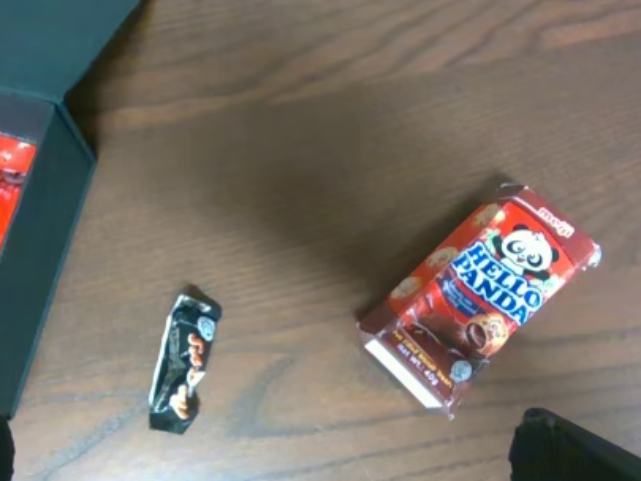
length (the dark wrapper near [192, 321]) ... 8 cm
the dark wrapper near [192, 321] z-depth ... 32 cm
